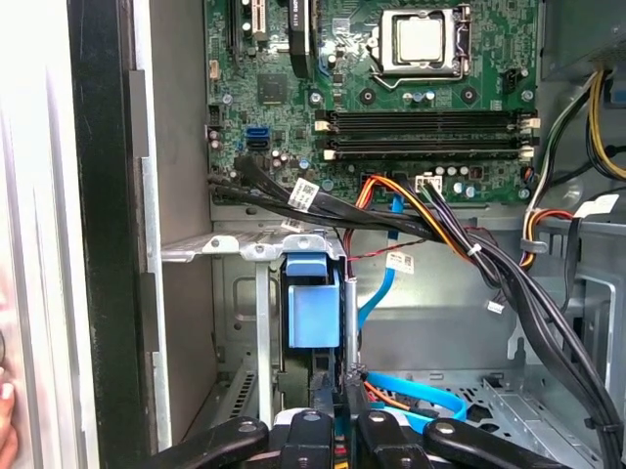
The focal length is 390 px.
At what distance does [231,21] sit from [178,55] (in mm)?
71

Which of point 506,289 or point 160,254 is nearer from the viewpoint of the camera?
point 160,254

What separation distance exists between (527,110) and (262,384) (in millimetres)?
264

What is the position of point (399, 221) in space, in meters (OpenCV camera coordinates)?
(0.056, -0.012, 0.245)

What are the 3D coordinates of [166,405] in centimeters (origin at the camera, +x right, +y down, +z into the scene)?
(-5.9, 6.7, 15.6)

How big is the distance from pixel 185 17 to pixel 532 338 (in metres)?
0.28

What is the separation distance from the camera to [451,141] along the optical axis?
28.0 cm

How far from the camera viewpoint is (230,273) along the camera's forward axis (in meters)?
0.32

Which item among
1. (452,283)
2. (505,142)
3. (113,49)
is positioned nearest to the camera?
(113,49)

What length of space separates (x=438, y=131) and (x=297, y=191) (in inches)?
4.93

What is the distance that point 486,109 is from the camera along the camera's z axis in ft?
0.93

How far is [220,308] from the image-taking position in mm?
317

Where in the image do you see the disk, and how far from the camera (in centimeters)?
[313,313], 16.1 centimeters

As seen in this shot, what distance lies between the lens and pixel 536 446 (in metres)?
0.23

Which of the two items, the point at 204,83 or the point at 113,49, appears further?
the point at 204,83

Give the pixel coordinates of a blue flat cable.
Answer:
(421, 396)

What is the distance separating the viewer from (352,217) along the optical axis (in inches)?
9.12

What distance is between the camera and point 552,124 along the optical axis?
29.4 centimetres

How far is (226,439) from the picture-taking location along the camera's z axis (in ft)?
0.33
